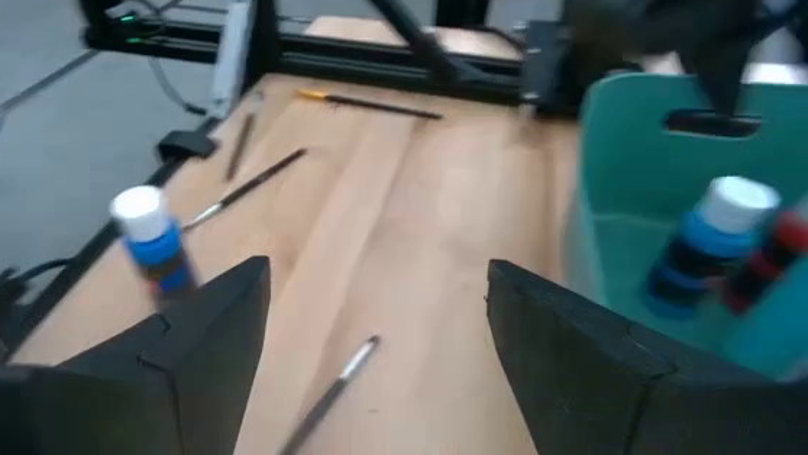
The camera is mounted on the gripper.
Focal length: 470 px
Between the white cap near column 739, row 200 and the image centre, which has the smaller pixel x-coordinate, the centre or the object?
The centre
From the viewpoint of someone looking back toward the camera, is the white cap near column 739, row 200 on their right or left?
Left
